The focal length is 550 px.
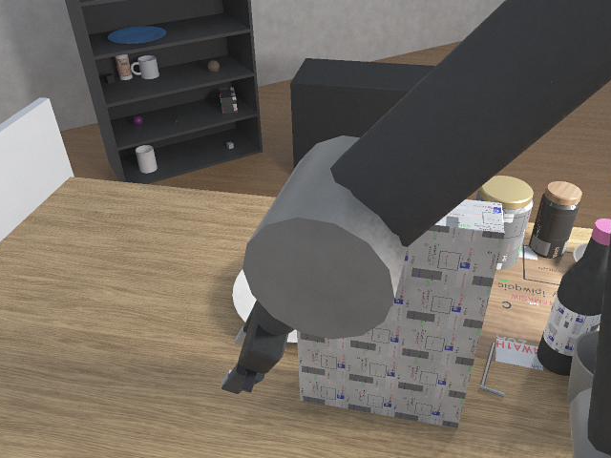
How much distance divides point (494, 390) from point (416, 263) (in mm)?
286

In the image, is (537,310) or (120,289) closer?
(537,310)

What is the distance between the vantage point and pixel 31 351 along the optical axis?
2.624 feet

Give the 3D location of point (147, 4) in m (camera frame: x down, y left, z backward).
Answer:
(-0.920, 0.646, -2.263)

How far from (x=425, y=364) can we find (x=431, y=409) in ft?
0.268

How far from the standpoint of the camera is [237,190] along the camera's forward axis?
2317mm

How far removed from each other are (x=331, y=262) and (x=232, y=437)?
46.3 cm

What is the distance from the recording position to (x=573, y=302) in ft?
2.194

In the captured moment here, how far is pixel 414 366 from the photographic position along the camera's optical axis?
2.065 feet

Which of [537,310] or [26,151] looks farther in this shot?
[26,151]

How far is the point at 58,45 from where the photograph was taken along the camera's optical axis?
2599 millimetres

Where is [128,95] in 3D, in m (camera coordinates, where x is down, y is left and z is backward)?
(-0.524, 0.695, -2.177)

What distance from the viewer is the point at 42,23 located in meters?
2.520

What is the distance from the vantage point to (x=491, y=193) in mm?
853

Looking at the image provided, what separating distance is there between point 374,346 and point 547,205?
1.454 feet

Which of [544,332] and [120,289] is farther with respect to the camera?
[120,289]

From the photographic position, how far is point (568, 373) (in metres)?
0.734
